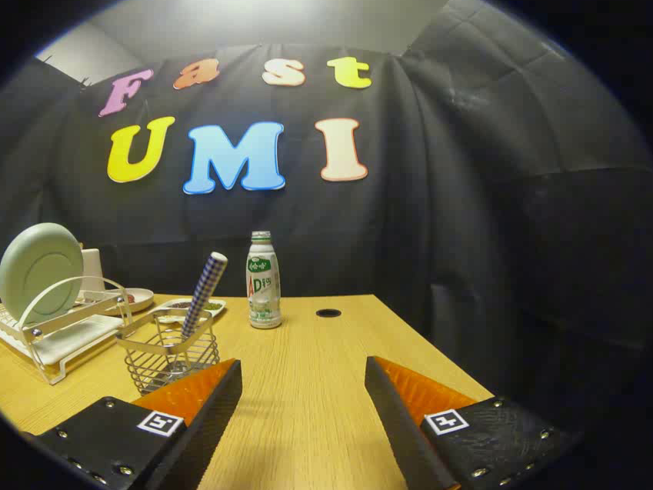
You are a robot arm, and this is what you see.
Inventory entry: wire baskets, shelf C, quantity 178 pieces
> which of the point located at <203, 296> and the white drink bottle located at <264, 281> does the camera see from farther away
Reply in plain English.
Looks like the white drink bottle.
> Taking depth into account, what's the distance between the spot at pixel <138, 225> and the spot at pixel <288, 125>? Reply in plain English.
approx 701 millimeters
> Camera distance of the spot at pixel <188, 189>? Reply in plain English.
It's about 767 millimeters away.
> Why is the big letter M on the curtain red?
It's blue, not red.
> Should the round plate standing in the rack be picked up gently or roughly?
Gently
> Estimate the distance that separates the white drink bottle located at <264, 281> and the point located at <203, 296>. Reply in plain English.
Estimated: 262 millimeters.
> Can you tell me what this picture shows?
A gripper with two orange-lined fingers faces a wooden table holding a bottle, a wire basket and a dish rack, in front of a dark curtain with colourful letters spelling "Fast UMI".
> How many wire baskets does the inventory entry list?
The entry lists 178 pieces.
